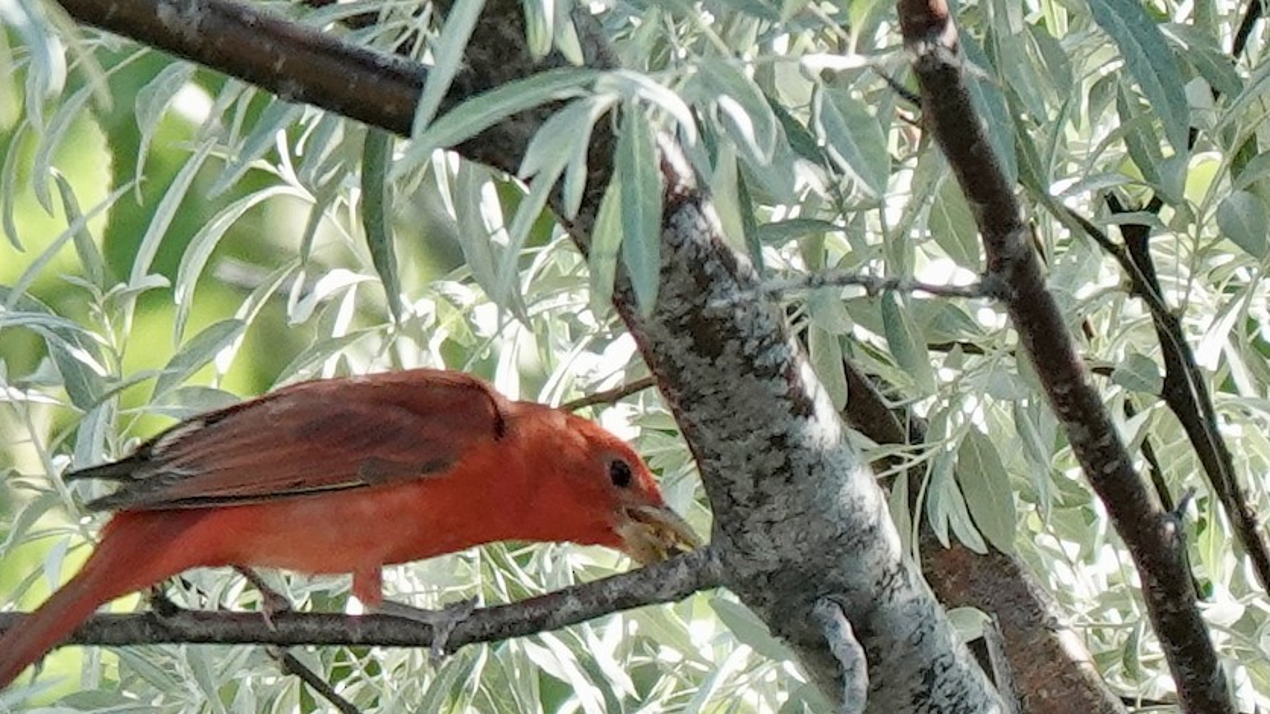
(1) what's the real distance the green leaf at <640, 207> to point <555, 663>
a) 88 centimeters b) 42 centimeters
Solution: b
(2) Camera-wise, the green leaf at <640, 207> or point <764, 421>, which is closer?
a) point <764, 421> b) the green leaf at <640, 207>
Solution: b
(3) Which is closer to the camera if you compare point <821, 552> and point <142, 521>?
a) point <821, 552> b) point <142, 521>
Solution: a
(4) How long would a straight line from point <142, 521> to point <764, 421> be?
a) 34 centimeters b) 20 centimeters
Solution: a
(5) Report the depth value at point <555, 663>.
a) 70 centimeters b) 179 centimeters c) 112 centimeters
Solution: c
